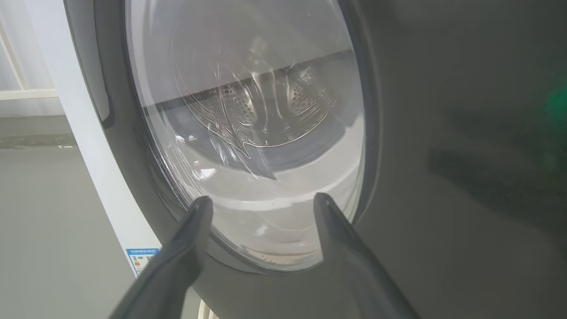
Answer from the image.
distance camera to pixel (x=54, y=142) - 116.1 centimeters
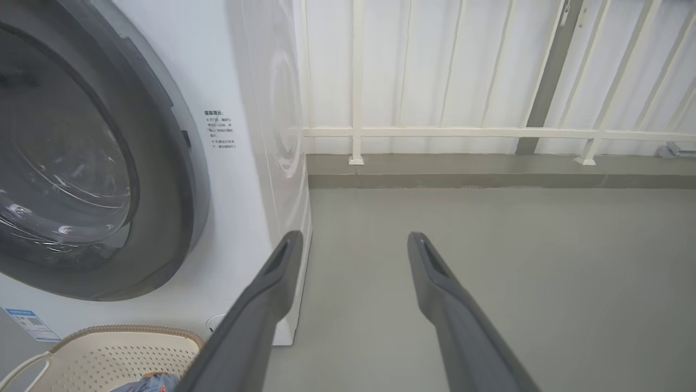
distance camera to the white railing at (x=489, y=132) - 123.7 centimeters
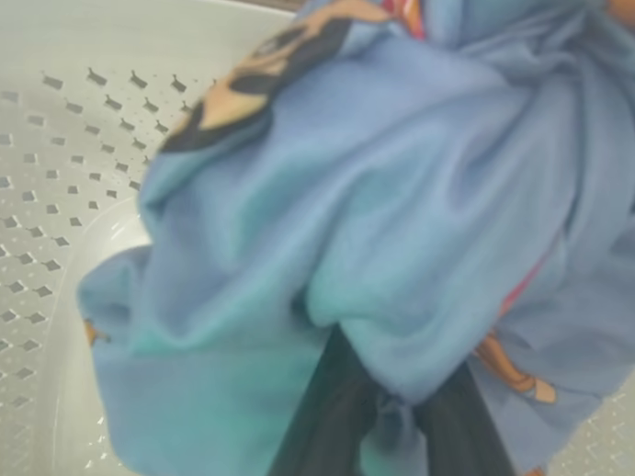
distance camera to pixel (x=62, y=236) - 23.5 centimeters
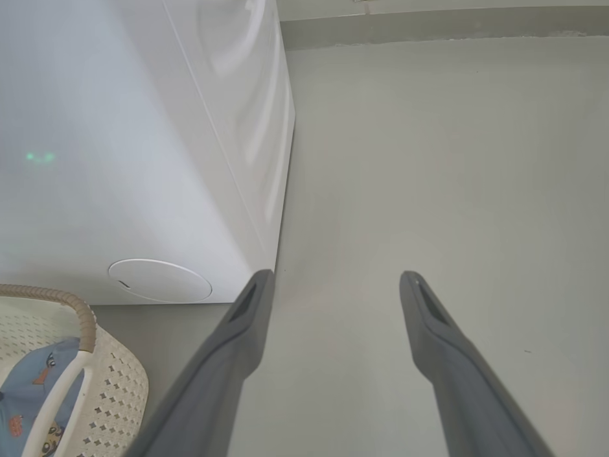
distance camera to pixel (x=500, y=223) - 45.8 centimeters
